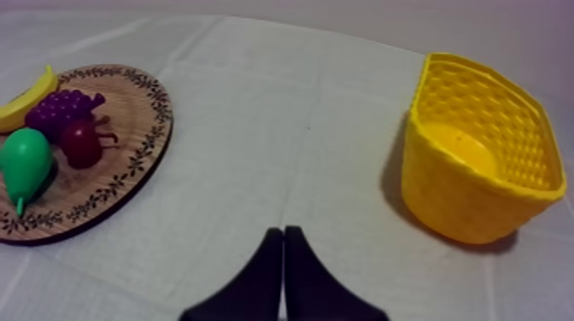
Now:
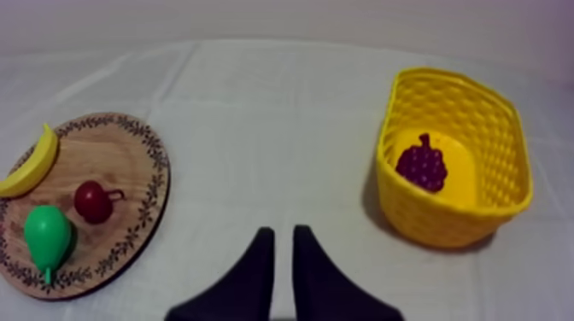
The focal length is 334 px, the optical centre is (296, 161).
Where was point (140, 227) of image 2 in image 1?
[128, 176]
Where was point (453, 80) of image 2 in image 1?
[481, 75]
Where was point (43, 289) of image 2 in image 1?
[4, 229]
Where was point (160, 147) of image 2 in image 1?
[166, 101]
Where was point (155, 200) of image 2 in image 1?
[150, 150]
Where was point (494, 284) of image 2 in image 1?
[516, 290]
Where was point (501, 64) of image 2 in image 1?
[521, 83]
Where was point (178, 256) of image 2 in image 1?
[166, 213]
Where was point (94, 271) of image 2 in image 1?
[66, 215]
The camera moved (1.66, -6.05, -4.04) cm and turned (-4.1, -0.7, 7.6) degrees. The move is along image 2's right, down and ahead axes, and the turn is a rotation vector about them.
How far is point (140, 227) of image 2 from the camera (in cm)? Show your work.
In image 1: (128, 176)
Lens distortion: too large to triangulate
Depth by eye: about 34.5 cm
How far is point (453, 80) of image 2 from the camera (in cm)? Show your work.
In image 1: (481, 75)
Lens distortion: too large to triangulate
Depth by eye: about 39.8 cm
